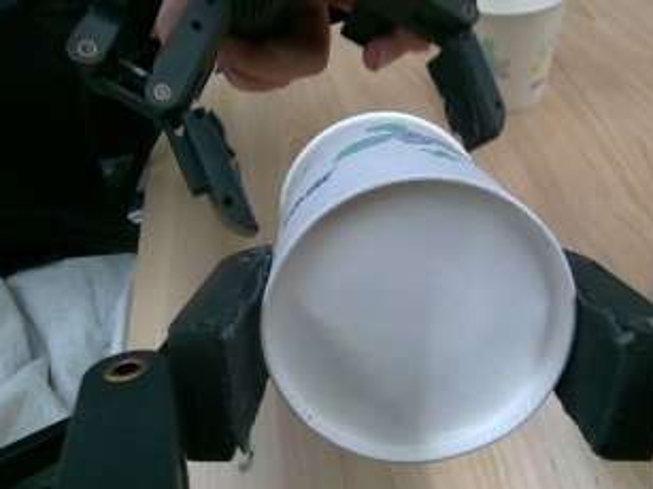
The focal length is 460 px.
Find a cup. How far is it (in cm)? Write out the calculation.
Position in the image: (415, 319)
Endpoints: (294, 411), (502, 190)
Span in the image = sqrt((502 - 294)^2 + (411 - 190)^2) = 303 px
True span: about 5.2 cm
Depth = focal length * true span / span in the image = 460 * 5.2 / 303 = 7.9 cm
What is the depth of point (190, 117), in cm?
13.9
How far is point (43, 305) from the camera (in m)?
0.303
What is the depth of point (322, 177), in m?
0.087
